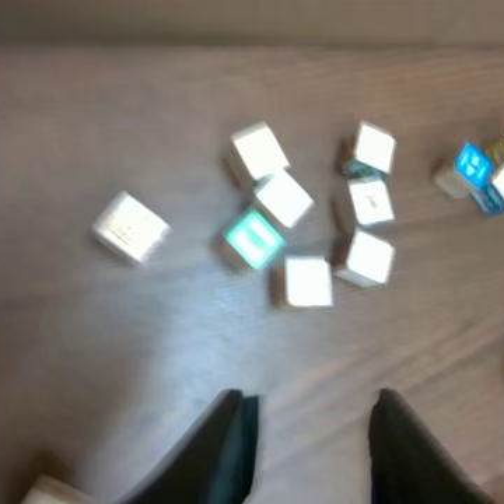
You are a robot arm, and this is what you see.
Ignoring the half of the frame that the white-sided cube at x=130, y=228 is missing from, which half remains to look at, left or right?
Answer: left
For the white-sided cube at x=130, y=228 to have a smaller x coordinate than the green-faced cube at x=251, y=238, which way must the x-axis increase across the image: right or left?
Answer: right
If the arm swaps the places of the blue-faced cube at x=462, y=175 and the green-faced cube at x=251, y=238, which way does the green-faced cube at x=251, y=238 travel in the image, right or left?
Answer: right
